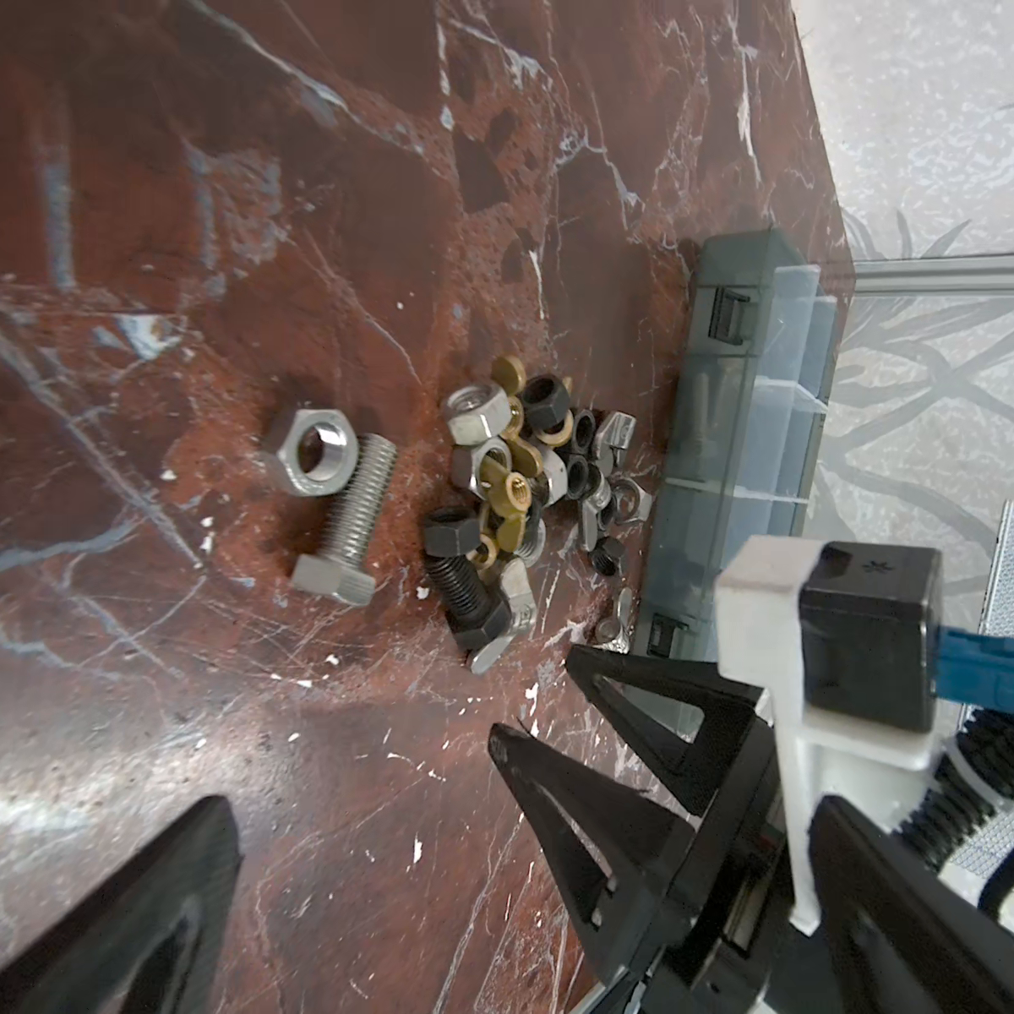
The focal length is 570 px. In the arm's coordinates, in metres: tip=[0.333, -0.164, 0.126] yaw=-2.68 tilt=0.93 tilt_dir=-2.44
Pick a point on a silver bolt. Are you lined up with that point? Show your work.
Silver bolt: at (330, 575)
Going straight down, the gripper lands at: (208, 626)
Gap right in the image ≈ 0.027 m
Gap up in the image ≈ 0.011 m
Image right, in the arm's axes = (cos(yaw), sin(yaw)) = (cos(-2.68), sin(-2.68)) = (-0.895, -0.445)
Image up, in the arm's axes = (-sin(yaw), cos(yaw)) = (0.445, -0.895)
Move = gap right * image right + gap up * image up = 0.027 * (-0.895, -0.445) + 0.011 * (0.445, -0.895) = (-0.019, -0.022) m
New position = tip + move = (0.333, -0.164) + (-0.019, -0.022) = (0.314, -0.186) m
Length of the move = sqrt((-0.019)^2 + (-0.022)^2) = 0.029 m
Lined up (within 0.02 m)? 0.029 >= 0.02, so no
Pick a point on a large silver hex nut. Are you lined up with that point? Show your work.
Large silver hex nut: at (319, 427)
Going straight down, the gripper lands at: (208, 626)
Gap right in the image ≈ 0.036 m
Gap up in the image ≈ 0.049 m
Image right, in the arm's axes = (cos(yaw), sin(yaw)) = (cos(-2.68), sin(-2.68)) = (-0.895, -0.445)
Image up, in the arm's axes = (-sin(yaw), cos(yaw)) = (0.445, -0.895)
Move = gap right * image right + gap up * image up = 0.036 * (-0.895, -0.445) + 0.049 * (0.445, -0.895) = (-0.010, -0.060) m
New position = tip + move = (0.333, -0.164) + (-0.010, -0.060) = (0.323, -0.224) m
Length of the move = sqrt((-0.010)^2 + (-0.060)^2) = 0.061 m
Lined up (within 0.02 m)? 0.061 >= 0.02, so no
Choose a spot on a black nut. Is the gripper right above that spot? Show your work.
Black nut: at (455, 522)
Going straight down, the gripper lands at: (208, 626)
Gap right in the image ≈ 0.081 m
Gap up in the image ≈ 0.012 m
Image right, in the arm's axes = (cos(yaw), sin(yaw)) = (cos(-2.68), sin(-2.68)) = (-0.895, -0.445)
Image up, in the arm's axes = (-sin(yaw), cos(yaw)) = (0.445, -0.895)
Move = gap right * image right + gap up * image up = 0.081 * (-0.895, -0.445) + 0.012 * (0.445, -0.895) = (-0.067, -0.047) m
New position = tip + move = (0.333, -0.164) + (-0.067, -0.047) = (0.266, -0.211) m
Length of the move = sqrt((-0.067)^2 + (-0.047)^2) = 0.082 m
Lined up (within 0.02 m)? 0.082 >= 0.02, so no
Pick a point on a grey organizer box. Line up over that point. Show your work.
Grey organizer box: at (747, 350)
Going straight down, the gripper lands at: (208, 626)
Gap right in the image ≈ 0.295 m
Gap up in the image ≈ 0.064 m
Image right, in the arm's axes = (cos(yaw), sin(yaw)) = (cos(-2.68), sin(-2.68)) = (-0.895, -0.445)
Image up, in the arm's axes = (-sin(yaw), cos(yaw)) = (0.445, -0.895)
Move = gap right * image right + gap up * image up = 0.295 * (-0.895, -0.445) + 0.064 * (0.445, -0.895) = (-0.236, -0.189) m
New position = tip + move = (0.333, -0.164) + (-0.236, -0.189) = (0.097, -0.353) m
Length of the move = sqrt((-0.236)^2 + (-0.189)^2) = 0.302 m
Already lined up (within 0.02 m)? 0.302 >= 0.02, so no
